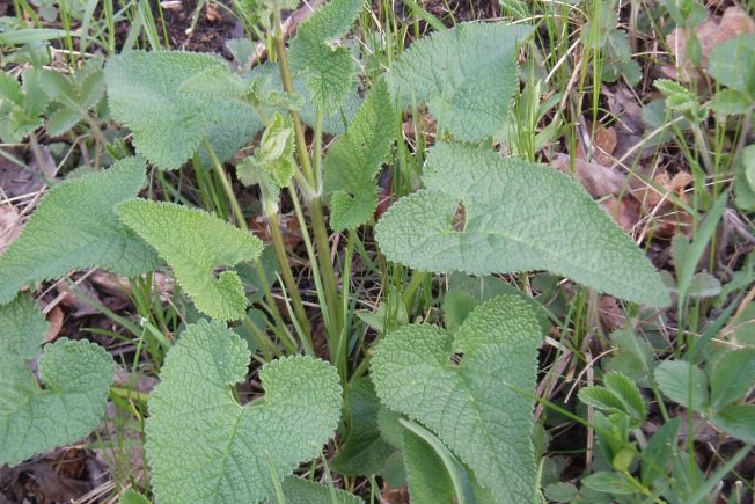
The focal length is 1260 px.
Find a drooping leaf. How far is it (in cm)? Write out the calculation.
Pixel: (512, 225)
Endpoints: (401, 199), (658, 274)
Size in the image = sqrt((658 - 401)^2 + (274 - 199)^2) = 268 px
True size ≈ 11.8 cm
Depth = focal length * true size / size in the image = 1260 * 11.8 / 268 = 55.5 cm
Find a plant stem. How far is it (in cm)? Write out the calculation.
Pixel: (313, 199)
Endpoints: (276, 16), (334, 355)
Size in the image = sqrt((334 - 276)^2 + (355 - 16)^2) = 344 px
True size ≈ 16.8 cm
Depth = focal length * true size / size in the image = 1260 * 16.8 / 344 = 61.5 cm
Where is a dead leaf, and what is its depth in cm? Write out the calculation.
Pixel: (603, 188)
Endpoints: (559, 153), (638, 219)
Size in the image = sqrt((638 - 559)^2 + (219 - 153)^2) = 103 px
True size ≈ 5.5 cm
Depth = focal length * true size / size in the image = 1260 * 5.5 / 103 = 67.3 cm
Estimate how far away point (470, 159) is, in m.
0.58
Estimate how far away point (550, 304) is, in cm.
63.0
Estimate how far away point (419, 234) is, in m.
0.56
